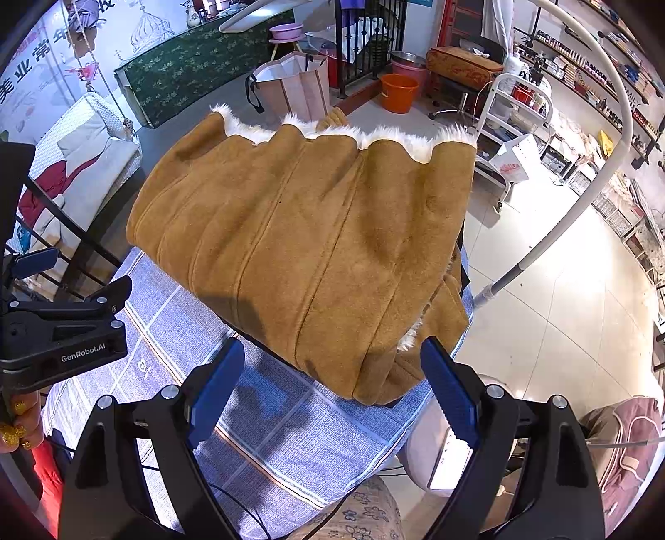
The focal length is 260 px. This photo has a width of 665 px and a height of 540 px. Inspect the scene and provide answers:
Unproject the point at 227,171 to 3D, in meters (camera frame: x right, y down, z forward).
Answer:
(-0.132, -0.122, 0.282)

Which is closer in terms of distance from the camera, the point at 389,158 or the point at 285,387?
the point at 389,158

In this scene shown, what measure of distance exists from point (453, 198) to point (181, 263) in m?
0.279

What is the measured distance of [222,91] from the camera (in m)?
1.898

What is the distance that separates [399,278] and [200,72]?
2775 mm

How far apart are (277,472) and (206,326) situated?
0.309m

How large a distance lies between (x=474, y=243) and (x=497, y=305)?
385 millimetres

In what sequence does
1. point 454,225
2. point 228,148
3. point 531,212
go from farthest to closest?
point 531,212 → point 228,148 → point 454,225

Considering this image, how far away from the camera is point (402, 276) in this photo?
212mm

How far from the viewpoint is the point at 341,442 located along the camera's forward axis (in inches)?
13.26

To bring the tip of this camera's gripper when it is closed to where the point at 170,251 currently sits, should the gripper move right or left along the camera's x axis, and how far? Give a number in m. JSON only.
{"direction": "left", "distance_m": 0.182}

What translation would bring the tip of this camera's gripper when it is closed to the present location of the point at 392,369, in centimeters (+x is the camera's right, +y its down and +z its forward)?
(4.9, 4.9, 7.2)

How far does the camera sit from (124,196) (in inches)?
53.82

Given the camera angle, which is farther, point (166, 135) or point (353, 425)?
point (166, 135)

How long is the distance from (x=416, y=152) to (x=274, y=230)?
0.545 feet

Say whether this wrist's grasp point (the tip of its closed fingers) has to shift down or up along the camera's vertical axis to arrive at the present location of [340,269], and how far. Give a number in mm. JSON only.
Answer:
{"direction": "up", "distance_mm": 36}

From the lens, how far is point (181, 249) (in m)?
0.240

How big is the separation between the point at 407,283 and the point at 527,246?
64.71 inches

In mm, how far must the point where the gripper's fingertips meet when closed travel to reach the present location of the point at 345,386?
90

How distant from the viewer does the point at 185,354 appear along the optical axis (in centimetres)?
43.7

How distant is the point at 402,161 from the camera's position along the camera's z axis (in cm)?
23.1

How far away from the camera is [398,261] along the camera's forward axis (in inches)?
8.56

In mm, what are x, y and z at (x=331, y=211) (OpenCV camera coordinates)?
(-2, -54, 237)

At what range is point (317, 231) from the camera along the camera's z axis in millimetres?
232

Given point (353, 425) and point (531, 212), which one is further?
point (531, 212)

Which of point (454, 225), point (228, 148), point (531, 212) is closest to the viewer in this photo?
point (454, 225)

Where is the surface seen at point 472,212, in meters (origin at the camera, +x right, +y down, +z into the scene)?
(0.884, -0.358, 1.416)
